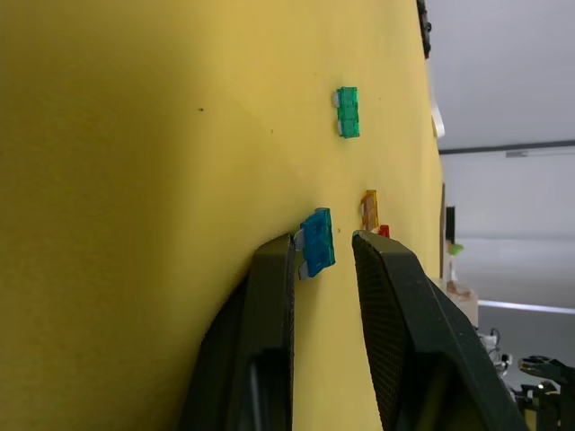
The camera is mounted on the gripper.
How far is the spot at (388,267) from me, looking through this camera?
7.1 cm
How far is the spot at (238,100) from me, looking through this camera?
7.8 cm
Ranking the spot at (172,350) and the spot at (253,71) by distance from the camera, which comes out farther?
the spot at (253,71)
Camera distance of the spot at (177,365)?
6.3 cm
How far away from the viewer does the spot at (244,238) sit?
7.9 cm
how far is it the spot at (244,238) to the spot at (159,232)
2.3 cm
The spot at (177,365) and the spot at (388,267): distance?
4.4 cm
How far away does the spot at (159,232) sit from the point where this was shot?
5.9 cm
